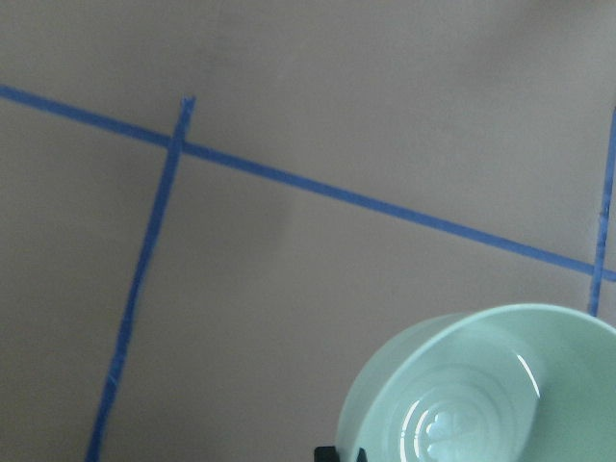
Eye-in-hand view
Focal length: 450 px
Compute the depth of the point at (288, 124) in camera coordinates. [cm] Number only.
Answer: 36.3
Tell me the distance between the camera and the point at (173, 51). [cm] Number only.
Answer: 34.8
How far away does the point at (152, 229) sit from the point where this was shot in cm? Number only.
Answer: 33.6
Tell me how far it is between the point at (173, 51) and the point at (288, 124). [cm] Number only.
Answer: 10.4
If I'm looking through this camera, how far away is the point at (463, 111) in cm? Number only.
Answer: 39.8
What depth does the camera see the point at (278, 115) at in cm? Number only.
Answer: 36.2
